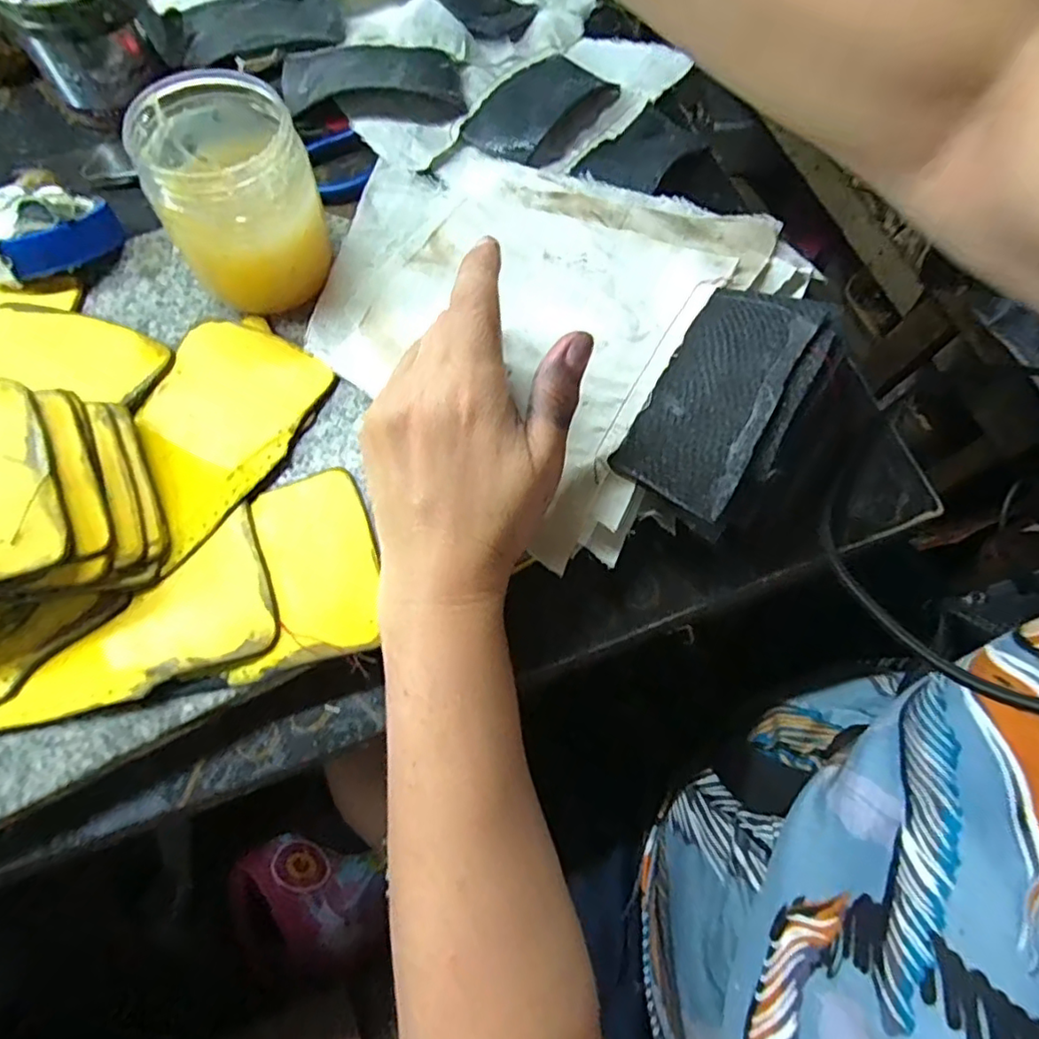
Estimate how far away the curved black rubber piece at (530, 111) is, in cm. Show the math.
Endpoints: (460, 135), (619, 89)
True span ~ 11.3 cm
Apparent span = sqrt((619 - 460)**2 + (135 - 89)**2) = 166 px
Focal length ~ 600 px
Depth = focal length * true span / apparent span = 600 * 11.3 / 166 = 40.8 cm
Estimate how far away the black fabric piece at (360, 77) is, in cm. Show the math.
Endpoints: (281, 78), (461, 86)
True span ~ 12.1 cm
Apparent span = sqrt((461 - 281)**2 + (86 - 78)**2) = 180 px
Depth = focal length * true span / apparent span = 600 * 12.1 / 180 = 40.3 cm
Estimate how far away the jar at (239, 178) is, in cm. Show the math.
Endpoints: (179, 72), (288, 311)
True span ~ 13.2 cm
Apparent span = sqrt((288 - 179)**2 + (311 - 72)**2) = 263 px
Depth = focal length * true span / apparent span = 600 * 13.2 / 263 = 30.1 cm
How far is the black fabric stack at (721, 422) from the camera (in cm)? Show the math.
Endpoints: (804, 299), (675, 508)
True span ~ 11.4 cm
Apparent span = sqrt((804 - 675)**2 + (508 - 299)**2) = 246 px
Depth = focal length * true span / apparent span = 600 * 11.4 / 246 = 27.8 cm
